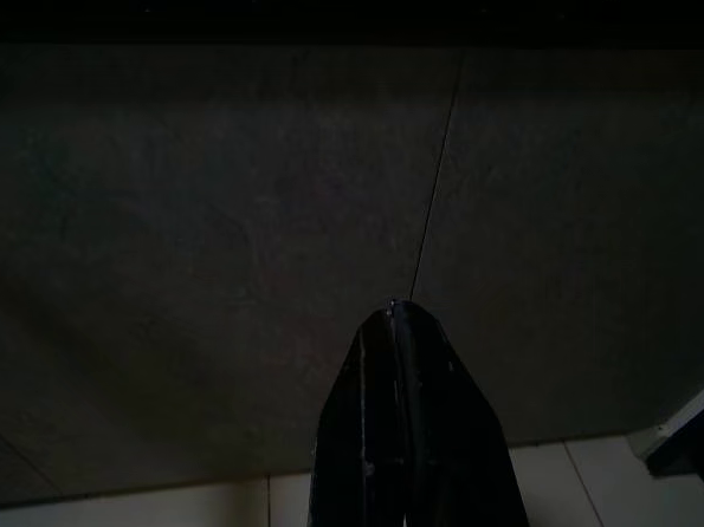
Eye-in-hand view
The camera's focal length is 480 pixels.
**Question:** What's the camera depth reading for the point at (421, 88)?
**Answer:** Approximately 32 cm

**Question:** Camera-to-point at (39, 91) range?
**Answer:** Approximately 28 cm

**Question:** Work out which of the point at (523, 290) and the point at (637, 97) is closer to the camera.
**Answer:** The point at (637, 97)

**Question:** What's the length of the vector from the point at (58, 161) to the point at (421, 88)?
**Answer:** Approximately 25 cm

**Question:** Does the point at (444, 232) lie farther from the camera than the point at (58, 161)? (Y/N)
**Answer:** Y

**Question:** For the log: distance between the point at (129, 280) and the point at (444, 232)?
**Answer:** Approximately 27 cm

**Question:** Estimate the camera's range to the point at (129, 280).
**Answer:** Approximately 41 cm

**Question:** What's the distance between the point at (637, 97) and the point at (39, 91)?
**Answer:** Approximately 41 cm

